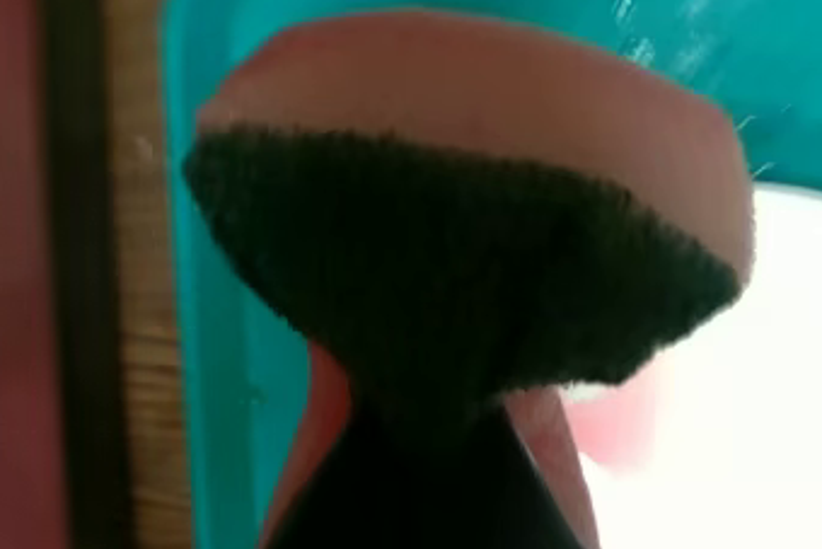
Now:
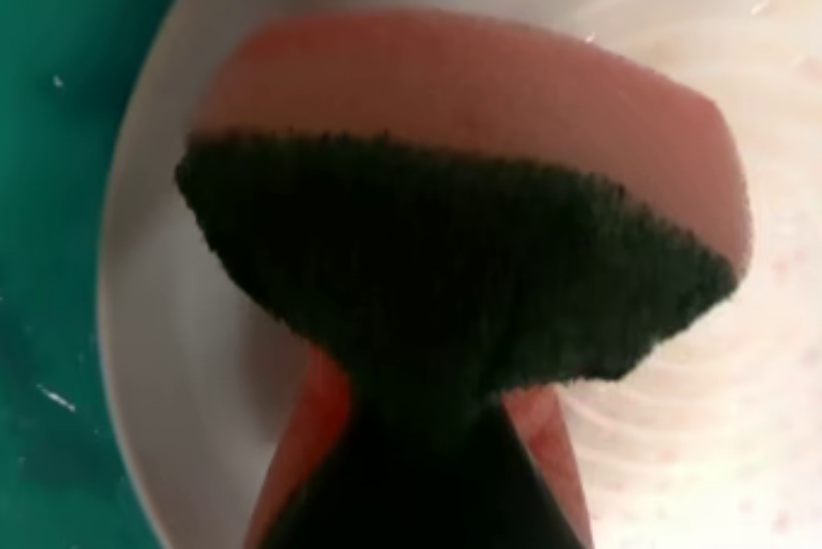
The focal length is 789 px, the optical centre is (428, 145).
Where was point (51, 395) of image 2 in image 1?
hidden
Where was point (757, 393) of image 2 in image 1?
[803, 487]
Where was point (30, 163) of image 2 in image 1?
hidden
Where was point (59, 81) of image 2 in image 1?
hidden
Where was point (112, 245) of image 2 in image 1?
hidden
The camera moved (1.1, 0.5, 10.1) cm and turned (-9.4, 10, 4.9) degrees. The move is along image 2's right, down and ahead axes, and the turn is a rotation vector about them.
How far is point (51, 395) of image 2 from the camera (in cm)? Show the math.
Match in image 1: hidden, so can't triangulate
Depth by eye: about 13.6 cm
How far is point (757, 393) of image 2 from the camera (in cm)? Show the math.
Match in image 1: (803, 487)
Lens distortion: small
Without the rotation = (803, 487) rotated by (9.4, -10, -4.9) degrees = (651, 302)
Parallax in x = 651 - 757 = -106 px
Pixels from centre = 651 - 428 = 223 px
Depth = (focal length * move right - pixels from centre * move ahead) / parallax = (789 * 1.1 - 223 * 10.1) / (-106) = (867.9 - 2252.3) / (-106) = -1384.4 / (-106) = 13.1 cm
